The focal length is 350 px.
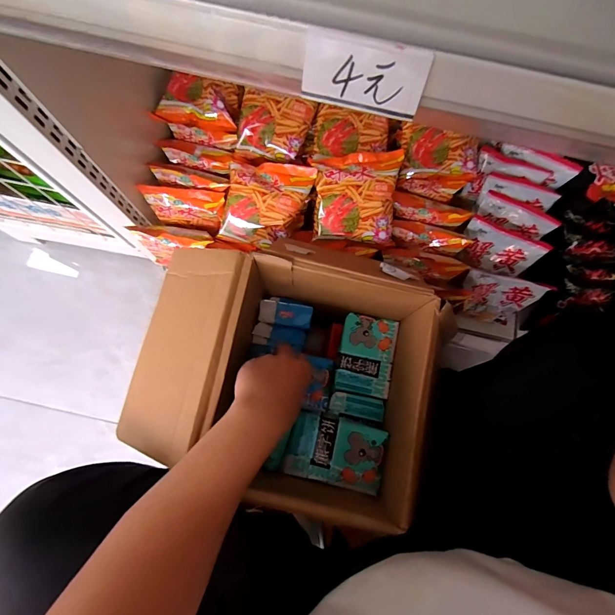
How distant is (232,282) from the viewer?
16.61 inches

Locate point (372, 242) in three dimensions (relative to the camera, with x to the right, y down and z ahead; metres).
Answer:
(0.102, -0.102, 0.548)

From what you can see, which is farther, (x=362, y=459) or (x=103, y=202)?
(x=103, y=202)

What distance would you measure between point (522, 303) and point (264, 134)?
522 mm

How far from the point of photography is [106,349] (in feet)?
2.603

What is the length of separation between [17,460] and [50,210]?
0.485m

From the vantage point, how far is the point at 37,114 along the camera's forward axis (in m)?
0.367

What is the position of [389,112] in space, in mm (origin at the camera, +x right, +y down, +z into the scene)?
(54, -129, 229)

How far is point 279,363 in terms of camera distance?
0.402m

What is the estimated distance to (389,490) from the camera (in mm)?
454

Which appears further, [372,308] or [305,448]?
[372,308]

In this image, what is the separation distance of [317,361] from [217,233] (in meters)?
0.266

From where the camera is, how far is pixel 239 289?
0.427 metres

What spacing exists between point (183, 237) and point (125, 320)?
361 mm

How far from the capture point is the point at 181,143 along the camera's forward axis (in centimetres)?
61.6

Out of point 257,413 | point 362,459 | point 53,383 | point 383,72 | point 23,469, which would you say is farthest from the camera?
point 53,383

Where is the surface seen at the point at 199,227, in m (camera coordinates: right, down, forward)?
(-0.190, -0.142, 0.613)

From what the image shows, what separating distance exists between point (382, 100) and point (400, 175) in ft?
1.330

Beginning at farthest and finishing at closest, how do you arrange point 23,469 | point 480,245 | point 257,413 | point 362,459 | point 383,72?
point 23,469
point 480,245
point 362,459
point 257,413
point 383,72

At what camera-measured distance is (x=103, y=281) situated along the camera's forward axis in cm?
78.9

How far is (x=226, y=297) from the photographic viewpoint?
418mm

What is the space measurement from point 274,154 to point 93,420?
0.670 m

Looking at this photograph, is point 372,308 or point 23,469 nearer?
point 372,308
